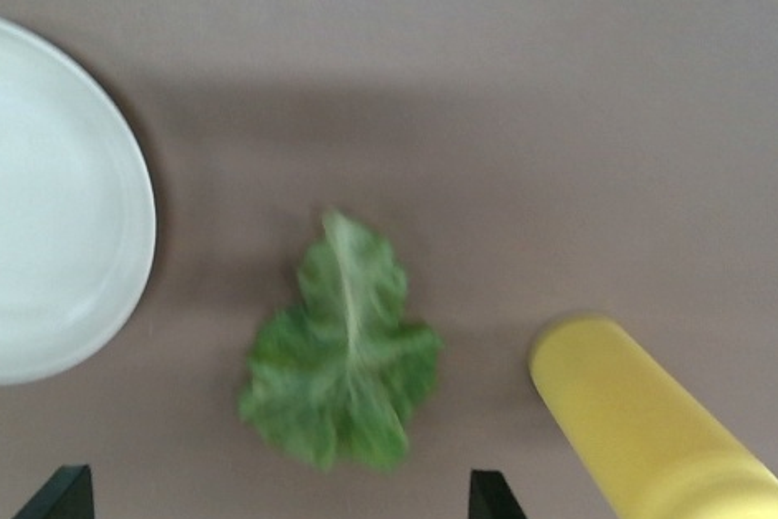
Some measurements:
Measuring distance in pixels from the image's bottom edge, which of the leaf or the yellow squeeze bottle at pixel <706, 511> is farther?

The leaf.

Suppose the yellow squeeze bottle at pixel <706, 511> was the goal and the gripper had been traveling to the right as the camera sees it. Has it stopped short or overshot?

Stopped short.

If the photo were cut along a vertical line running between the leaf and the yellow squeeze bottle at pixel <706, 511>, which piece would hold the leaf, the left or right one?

Left.

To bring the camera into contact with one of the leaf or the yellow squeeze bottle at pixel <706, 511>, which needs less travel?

The yellow squeeze bottle.

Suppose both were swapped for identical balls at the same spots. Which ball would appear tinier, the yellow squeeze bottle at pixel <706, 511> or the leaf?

The leaf.

